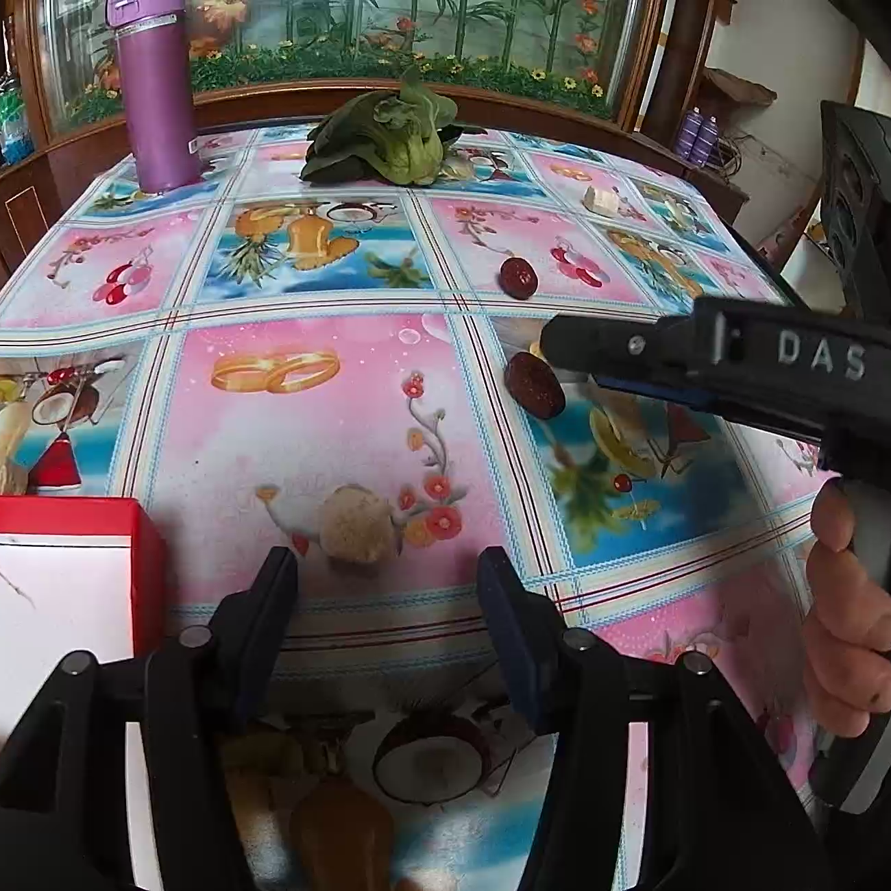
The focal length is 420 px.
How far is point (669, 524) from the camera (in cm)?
14.2
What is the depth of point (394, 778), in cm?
9.2
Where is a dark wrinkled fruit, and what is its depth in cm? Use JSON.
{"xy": [532, 382], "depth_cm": 16.1}
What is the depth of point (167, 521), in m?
0.130
